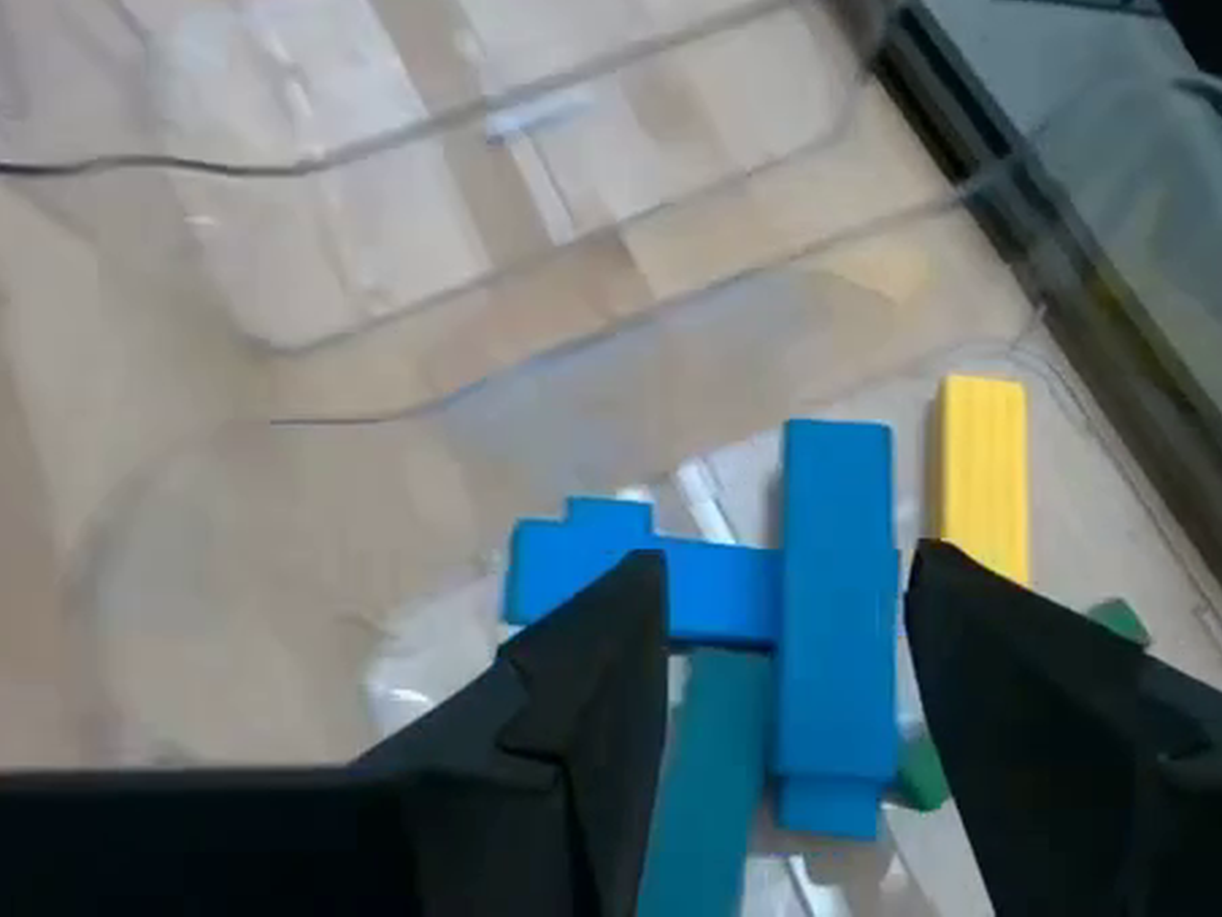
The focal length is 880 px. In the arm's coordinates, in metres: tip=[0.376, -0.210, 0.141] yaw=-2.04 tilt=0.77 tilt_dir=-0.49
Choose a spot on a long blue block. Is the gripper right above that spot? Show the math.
Long blue block: pixel (836, 618)
Going straight down, the gripper lands at: (733, 702)
Gap right in the picture ≈ 0.027 m
Gap up in the picture ≈ 0.020 m
Picture right, in the arm's axes = (cos(yaw), sin(yaw)) = (cos(-2.04), sin(-2.04)) = (-0.452, -0.892)
Picture up, in the arm's axes = (-sin(yaw), cos(yaw)) = (0.892, -0.452)
Move = gap right × picture right + gap up × picture up = 0.027 × (-0.452, -0.892) + 0.020 × (0.892, -0.452) = (0.006, -0.033) m
New position = tip + move = (0.376, -0.210) + (0.006, -0.033) = (0.382, -0.243) m
Distance to move = √(0.006² + (-0.033)²) = 0.034 m
Lined up (within 0.02 m)? 0.034 ≥ 0.02, so no
